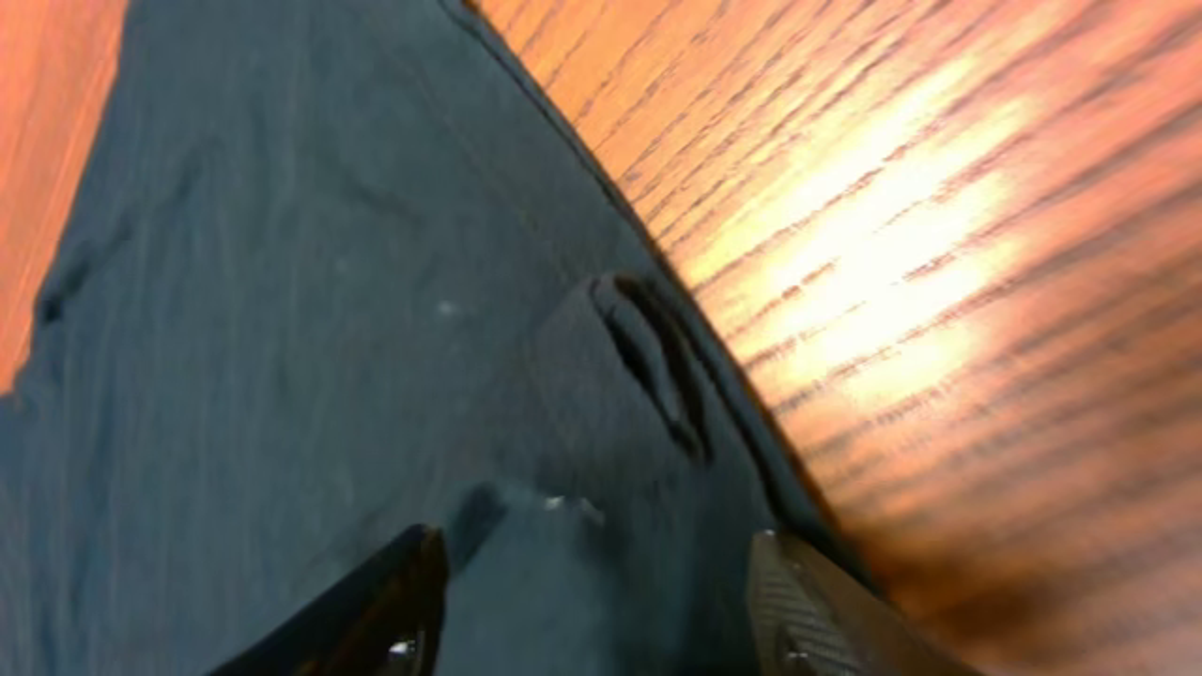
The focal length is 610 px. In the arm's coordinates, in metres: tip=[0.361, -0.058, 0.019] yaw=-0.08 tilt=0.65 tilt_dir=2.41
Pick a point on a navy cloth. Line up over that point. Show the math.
Navy cloth: at (348, 338)
Where the gripper would land: (666, 511)
Error right in the image ≈ -0.103 m
Error up in the image ≈ 0.029 m
Image right, in the arm's axes = (cos(yaw), sin(yaw)) = (cos(-0.08), sin(-0.08)) = (0.997, -0.080)
Image up, in the arm's axes = (-sin(yaw), cos(yaw)) = (0.080, 0.997)
Move = error right × image right + error up × image up = -0.103 × (0.997, -0.080) + 0.029 × (0.080, 0.997) = (-0.100, 0.037) m
Goal = tip + move = (0.361, -0.058) + (-0.100, 0.037) = (0.261, -0.021) m
Length of the move = √((-0.100)² + 0.037²) = 0.107 m
Already lined up (within 0.02 m)? 0.107 ≥ 0.02, so no
